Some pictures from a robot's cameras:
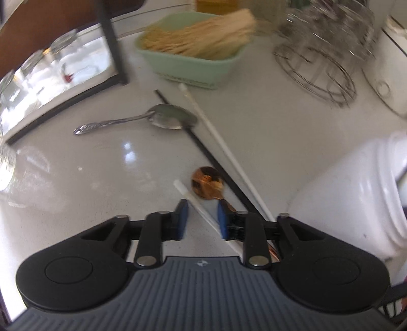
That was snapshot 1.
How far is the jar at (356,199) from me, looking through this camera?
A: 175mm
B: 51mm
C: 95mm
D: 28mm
A: 175mm
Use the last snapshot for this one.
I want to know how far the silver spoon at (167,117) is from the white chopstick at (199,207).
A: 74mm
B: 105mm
B: 105mm
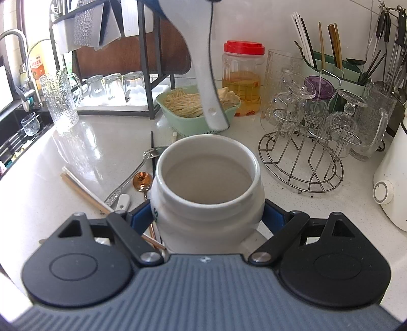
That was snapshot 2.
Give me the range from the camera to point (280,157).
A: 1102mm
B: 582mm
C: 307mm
C: 307mm
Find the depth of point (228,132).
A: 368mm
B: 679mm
A: 368mm
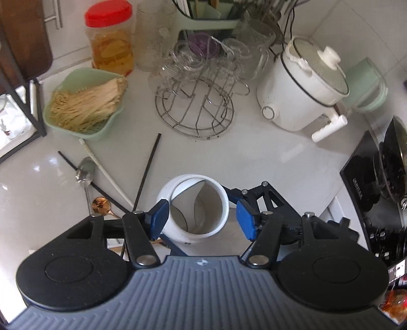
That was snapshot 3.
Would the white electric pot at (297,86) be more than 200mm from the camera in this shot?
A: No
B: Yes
B: Yes
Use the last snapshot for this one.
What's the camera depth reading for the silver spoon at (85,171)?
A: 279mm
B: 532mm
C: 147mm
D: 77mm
A: 279mm
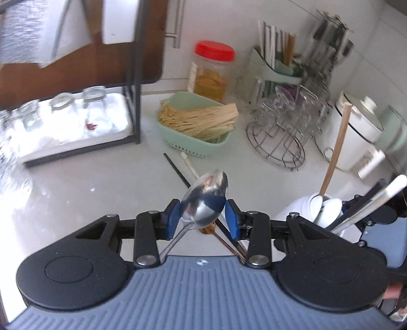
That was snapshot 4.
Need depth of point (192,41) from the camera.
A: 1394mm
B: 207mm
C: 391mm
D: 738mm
C: 391mm
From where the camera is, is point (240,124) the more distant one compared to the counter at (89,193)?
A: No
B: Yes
B: Yes
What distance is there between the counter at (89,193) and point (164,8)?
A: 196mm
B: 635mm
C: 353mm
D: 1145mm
C: 353mm
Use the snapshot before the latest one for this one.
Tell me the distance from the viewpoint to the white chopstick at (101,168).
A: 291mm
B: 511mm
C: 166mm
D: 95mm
A: 291mm
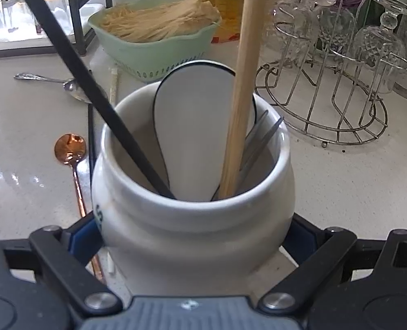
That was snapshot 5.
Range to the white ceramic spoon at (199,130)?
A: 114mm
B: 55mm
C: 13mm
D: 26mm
A: 114mm
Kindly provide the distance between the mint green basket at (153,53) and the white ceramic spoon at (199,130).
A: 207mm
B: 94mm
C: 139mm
A: 207mm
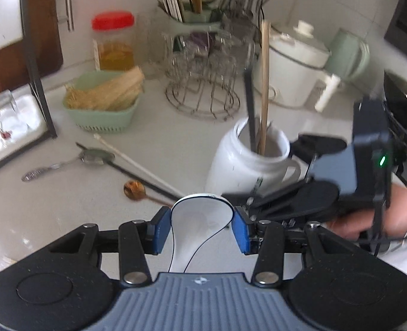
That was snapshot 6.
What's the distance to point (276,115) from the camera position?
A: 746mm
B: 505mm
B: 505mm
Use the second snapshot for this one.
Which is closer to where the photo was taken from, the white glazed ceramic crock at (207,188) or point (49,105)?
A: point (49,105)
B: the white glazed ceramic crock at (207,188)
B: the white glazed ceramic crock at (207,188)
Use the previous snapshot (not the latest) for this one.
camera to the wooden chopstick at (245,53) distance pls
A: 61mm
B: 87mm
B: 87mm
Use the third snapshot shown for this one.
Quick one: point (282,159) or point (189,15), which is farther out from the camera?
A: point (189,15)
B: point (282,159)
B: point (282,159)
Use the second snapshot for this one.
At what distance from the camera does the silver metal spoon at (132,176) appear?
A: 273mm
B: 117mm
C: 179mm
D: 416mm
A: 273mm
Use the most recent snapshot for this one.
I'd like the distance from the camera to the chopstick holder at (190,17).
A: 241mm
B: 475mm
B: 475mm
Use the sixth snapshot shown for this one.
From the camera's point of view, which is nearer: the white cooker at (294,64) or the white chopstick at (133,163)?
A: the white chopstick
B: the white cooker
A: the white chopstick
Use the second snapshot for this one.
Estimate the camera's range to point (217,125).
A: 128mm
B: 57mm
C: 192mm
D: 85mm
A: 128mm
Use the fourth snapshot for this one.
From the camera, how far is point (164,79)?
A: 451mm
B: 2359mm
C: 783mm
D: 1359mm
A: 451mm
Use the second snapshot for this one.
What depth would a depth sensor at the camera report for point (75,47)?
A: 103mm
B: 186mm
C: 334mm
C: 334mm
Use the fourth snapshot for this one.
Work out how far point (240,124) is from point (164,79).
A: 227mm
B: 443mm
A: 227mm
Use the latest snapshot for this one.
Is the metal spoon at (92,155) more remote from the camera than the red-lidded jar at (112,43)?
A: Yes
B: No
B: No
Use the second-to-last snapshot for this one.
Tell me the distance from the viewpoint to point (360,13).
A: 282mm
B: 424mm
A: 282mm
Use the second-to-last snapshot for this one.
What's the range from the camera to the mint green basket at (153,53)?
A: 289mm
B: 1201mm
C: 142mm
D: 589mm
A: 289mm
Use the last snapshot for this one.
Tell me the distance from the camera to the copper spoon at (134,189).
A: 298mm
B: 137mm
A: 298mm
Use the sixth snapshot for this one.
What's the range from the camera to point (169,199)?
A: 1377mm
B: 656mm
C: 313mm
C: 313mm
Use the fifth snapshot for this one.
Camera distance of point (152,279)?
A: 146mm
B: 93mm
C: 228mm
B: 93mm
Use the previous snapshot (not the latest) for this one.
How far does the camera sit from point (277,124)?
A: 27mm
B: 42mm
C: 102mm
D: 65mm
C: 102mm
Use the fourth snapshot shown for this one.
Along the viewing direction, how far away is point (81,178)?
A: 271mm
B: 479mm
A: 271mm
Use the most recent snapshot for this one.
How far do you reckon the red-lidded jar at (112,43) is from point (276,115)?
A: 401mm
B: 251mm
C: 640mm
A: 401mm
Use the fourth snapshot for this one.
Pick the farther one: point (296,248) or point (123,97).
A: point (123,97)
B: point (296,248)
A: point (123,97)
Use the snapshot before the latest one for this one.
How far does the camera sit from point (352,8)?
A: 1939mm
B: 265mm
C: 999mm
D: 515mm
B: 265mm
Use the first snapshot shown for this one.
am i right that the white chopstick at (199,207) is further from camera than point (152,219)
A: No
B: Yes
B: Yes
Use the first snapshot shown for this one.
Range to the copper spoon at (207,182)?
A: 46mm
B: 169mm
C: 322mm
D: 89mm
B: 169mm
